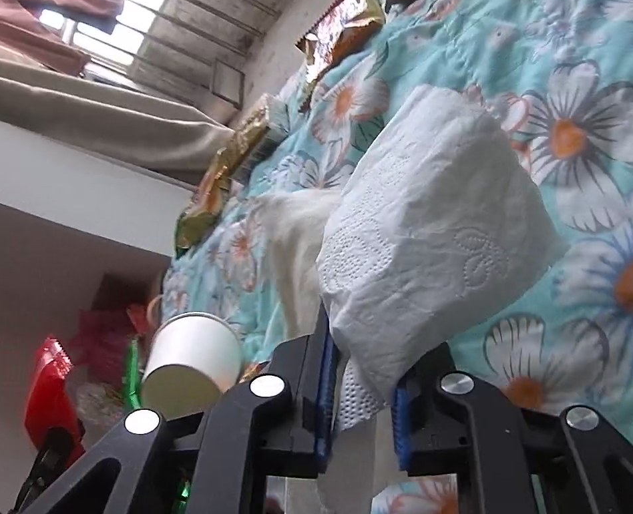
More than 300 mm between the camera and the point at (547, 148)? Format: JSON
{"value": false}
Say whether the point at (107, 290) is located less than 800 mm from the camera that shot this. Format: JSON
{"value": false}
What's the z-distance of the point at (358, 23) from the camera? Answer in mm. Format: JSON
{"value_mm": 267}
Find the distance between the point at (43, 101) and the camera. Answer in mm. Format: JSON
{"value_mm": 1065}
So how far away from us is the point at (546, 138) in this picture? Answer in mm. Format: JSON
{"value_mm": 144}
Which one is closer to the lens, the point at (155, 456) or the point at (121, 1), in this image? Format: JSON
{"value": "point at (155, 456)"}
